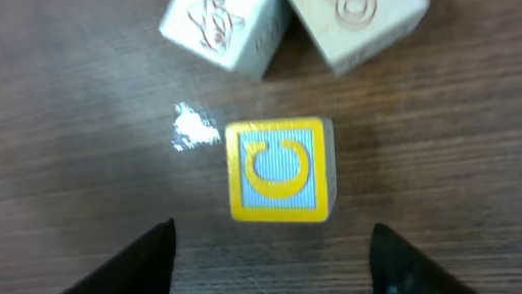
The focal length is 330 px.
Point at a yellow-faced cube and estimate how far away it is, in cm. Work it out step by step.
Position in the image: (280, 150)
Edges: (278, 120), (284, 221)
Size in pixels = sqrt((284 - 278)^2 + (221 - 120)^2) = 101 px
Physical size ≈ 2.9 cm
Depth = focal length * physical size / size in pixels = 330 * 2.9 / 101 = 9.5 cm
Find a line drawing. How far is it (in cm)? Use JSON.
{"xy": [215, 21], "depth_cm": 10.1}
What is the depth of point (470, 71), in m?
0.109
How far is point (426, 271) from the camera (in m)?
0.065
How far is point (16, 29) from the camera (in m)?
0.162
